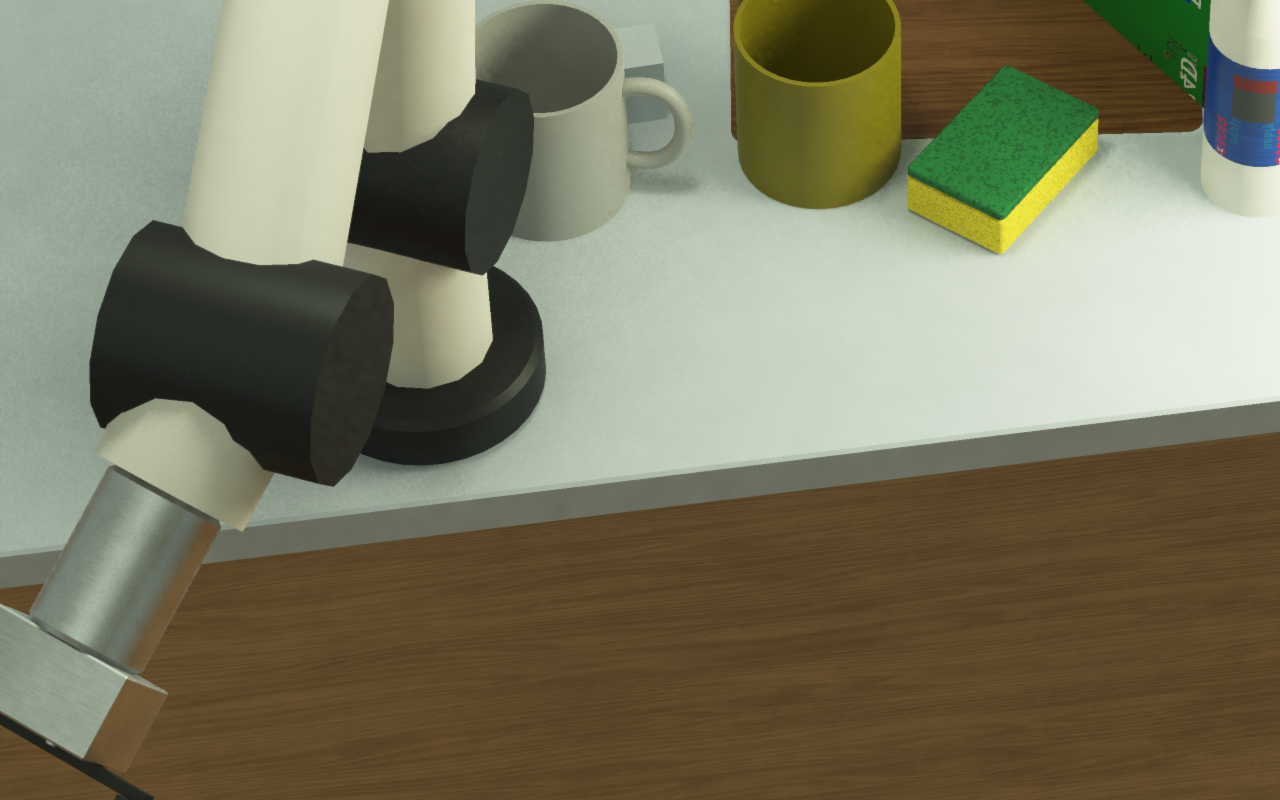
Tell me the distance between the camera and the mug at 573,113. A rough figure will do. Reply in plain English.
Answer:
The mug at 573,113 sits about 279 cm away.
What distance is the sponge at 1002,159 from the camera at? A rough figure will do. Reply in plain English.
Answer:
284 cm or so.
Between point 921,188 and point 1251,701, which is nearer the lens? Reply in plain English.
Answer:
Point 921,188, by the look of it.
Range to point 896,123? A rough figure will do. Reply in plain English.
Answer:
I'd estimate 286 cm.
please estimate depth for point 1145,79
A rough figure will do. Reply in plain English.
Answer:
Maybe 292 cm.
